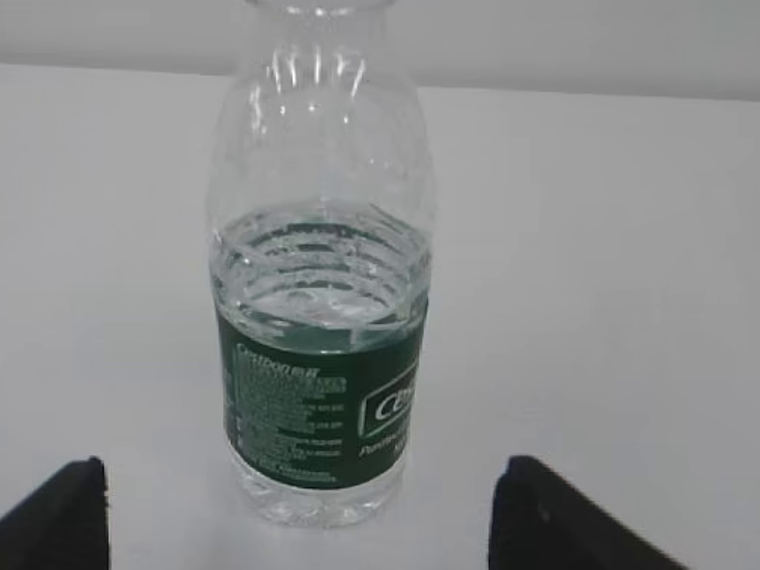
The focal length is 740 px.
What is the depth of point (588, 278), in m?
0.338
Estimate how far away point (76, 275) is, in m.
0.342
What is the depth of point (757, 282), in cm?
33.3
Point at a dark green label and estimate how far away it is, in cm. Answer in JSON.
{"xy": [315, 419], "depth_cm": 19.8}
